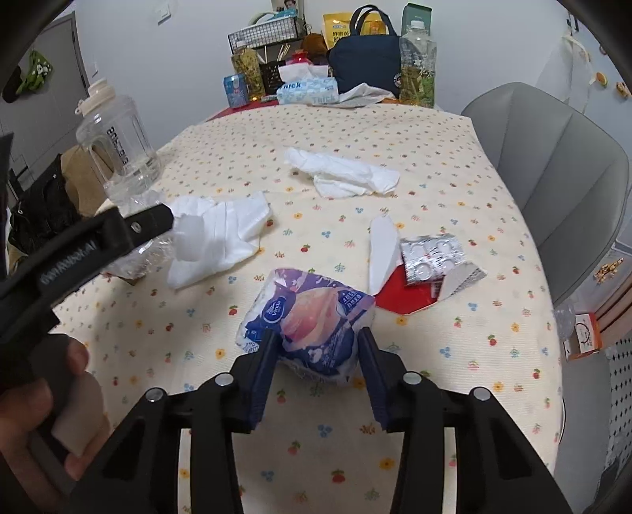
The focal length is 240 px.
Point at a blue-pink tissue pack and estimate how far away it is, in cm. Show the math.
Position in the image: (319, 314)
Edge pixels: (289, 365), (328, 278)
Size in pixels = √((328 − 289)² + (365 − 278)²) = 95 px
True size ≈ 5.1 cm
Depth = focal length × true size ÷ size in pixels = 240 × 5.1 ÷ 95 = 12.9 cm
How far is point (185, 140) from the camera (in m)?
0.450
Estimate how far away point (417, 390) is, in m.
0.068
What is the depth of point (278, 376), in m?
0.131
